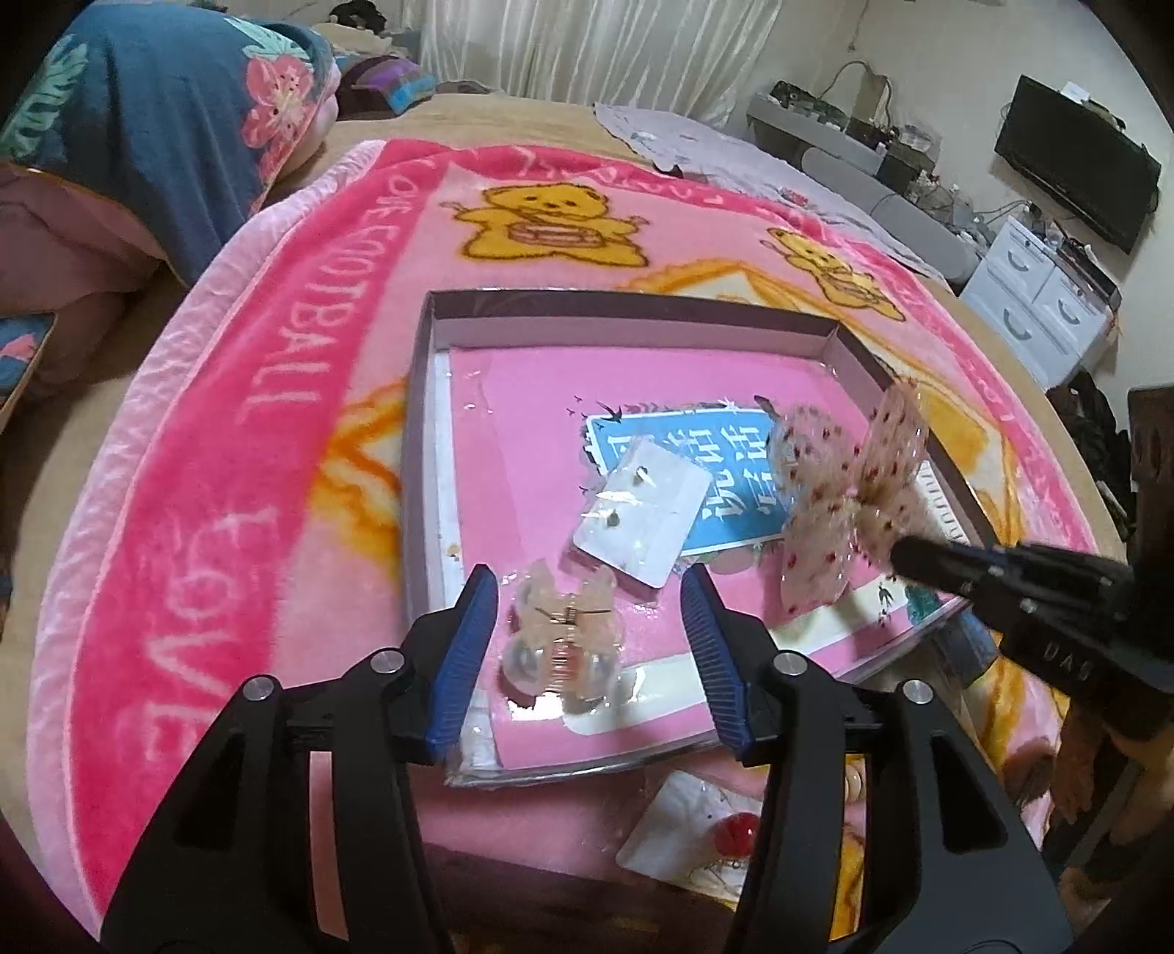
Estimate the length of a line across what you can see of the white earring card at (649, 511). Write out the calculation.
Actual span: about 4.1 cm
Edge pixels: (603, 487), (688, 533)
Span in pixels = sqrt((688 - 603)^2 + (533 - 487)^2) = 97 px
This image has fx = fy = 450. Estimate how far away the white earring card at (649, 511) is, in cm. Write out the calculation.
Depth = focal length * actual span / span in pixels = 450 * 4.1 / 97 = 19.0 cm
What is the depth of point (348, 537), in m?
0.166
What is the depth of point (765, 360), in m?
0.303
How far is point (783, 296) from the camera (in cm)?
39.4
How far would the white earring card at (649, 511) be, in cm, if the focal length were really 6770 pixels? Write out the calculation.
Depth = focal length * actual span / span in pixels = 6770 * 4.1 / 97 = 286.2 cm
